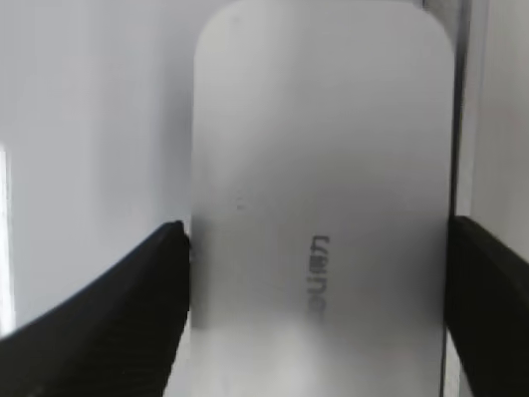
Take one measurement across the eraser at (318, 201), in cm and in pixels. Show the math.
Actual span ≈ 5.7 cm
Opposite edges: (193, 199), (447, 204)
Span in pixels = √((447 - 193)² + (204 - 199)²) = 254 px
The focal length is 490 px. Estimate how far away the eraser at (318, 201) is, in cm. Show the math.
Depth = focal length × actual span / span in pixels = 490 × 5.7 / 254 = 11.0 cm
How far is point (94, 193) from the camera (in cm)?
15.4
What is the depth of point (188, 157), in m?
0.152
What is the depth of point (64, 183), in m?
0.154
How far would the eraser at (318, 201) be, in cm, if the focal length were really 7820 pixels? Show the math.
Depth = focal length × actual span / span in pixels = 7820 × 5.7 / 254 = 175.5 cm
